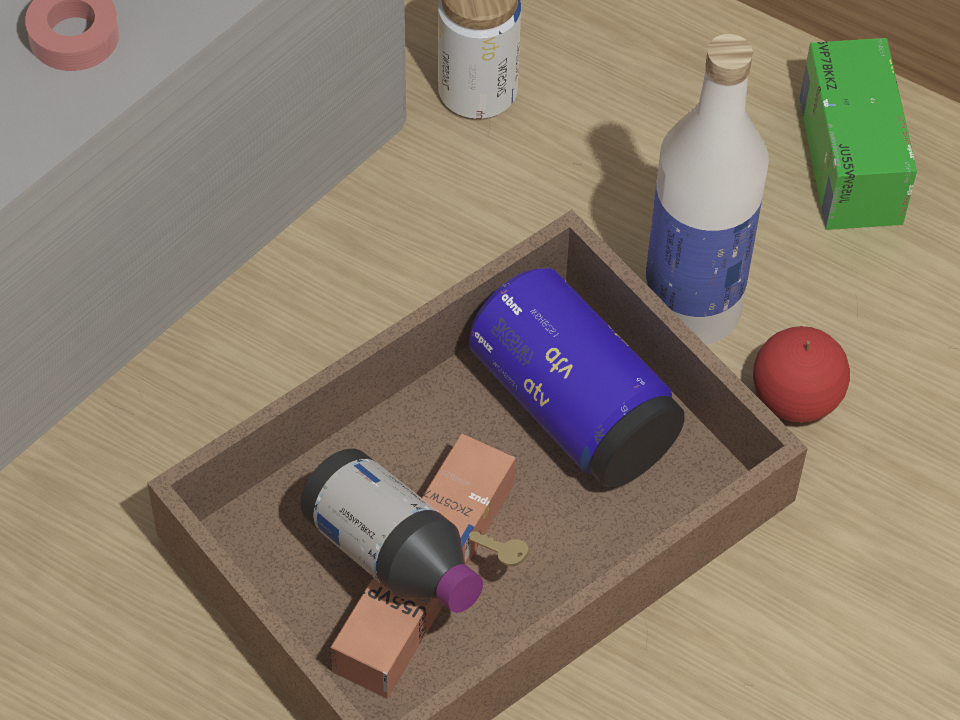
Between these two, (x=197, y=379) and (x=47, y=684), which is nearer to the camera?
(x=47, y=684)

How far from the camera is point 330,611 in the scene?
181.7cm

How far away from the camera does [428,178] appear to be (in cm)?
202.5

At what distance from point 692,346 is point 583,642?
230 mm

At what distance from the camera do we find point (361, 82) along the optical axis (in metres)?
1.949

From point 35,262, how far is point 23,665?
28.3cm

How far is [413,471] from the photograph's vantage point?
187.9 cm

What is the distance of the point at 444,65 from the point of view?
201.6 centimetres

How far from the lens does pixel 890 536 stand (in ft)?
6.100

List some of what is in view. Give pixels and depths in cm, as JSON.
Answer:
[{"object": "box", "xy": [406, 622], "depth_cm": 176.9}]

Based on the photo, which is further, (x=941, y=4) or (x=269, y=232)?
(x=941, y=4)

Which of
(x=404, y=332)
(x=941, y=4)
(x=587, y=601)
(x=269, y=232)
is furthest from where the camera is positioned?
(x=941, y=4)

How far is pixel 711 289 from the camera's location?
1.881m

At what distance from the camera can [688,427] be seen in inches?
74.90

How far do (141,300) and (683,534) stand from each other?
43.5cm

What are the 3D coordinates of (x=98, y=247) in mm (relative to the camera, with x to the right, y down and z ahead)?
(-265, -78, 1795)

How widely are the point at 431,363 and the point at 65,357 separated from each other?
269 millimetres

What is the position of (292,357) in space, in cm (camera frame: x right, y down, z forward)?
(-14.0, -0.2, 193.4)
